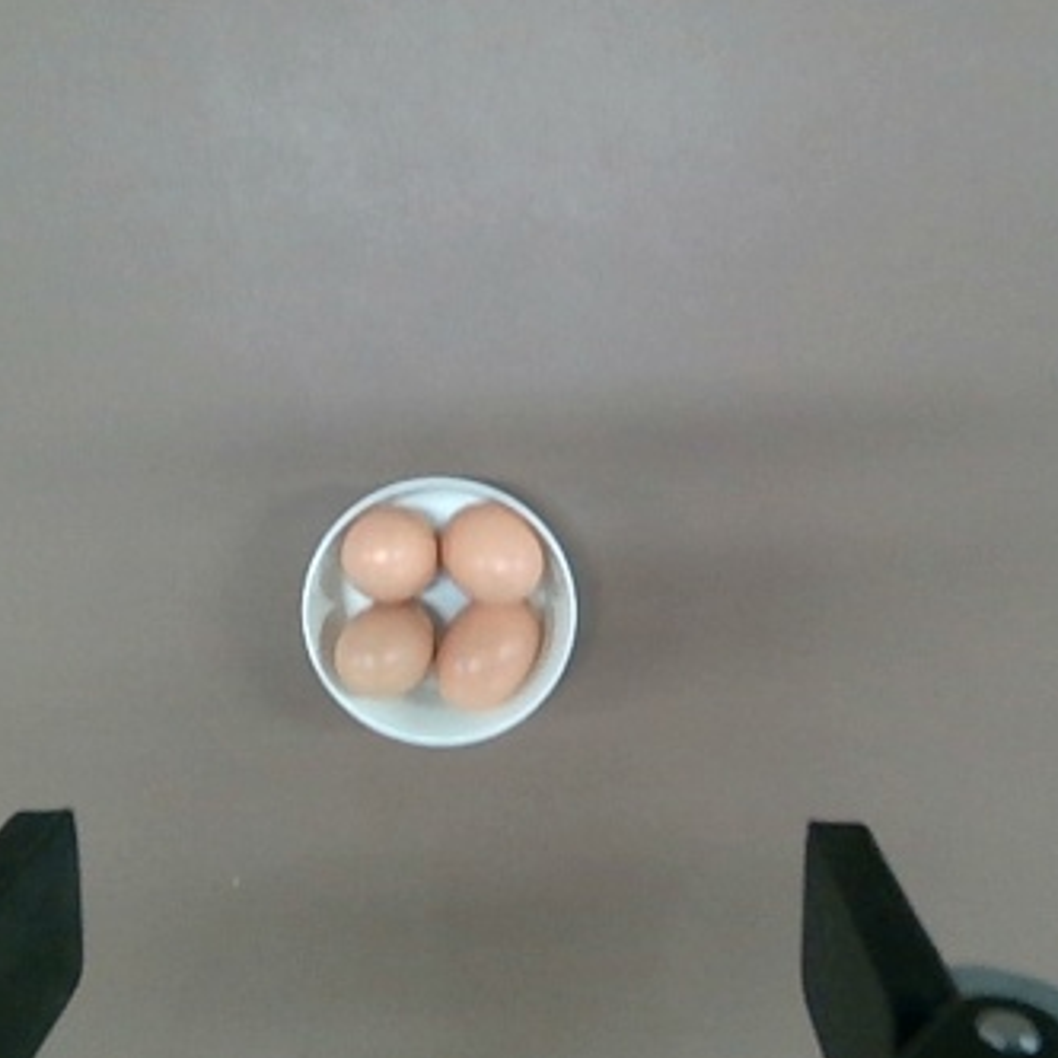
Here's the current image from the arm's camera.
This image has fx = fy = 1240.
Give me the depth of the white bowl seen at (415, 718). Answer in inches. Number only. 21.6
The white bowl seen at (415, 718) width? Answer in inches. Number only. 4.8
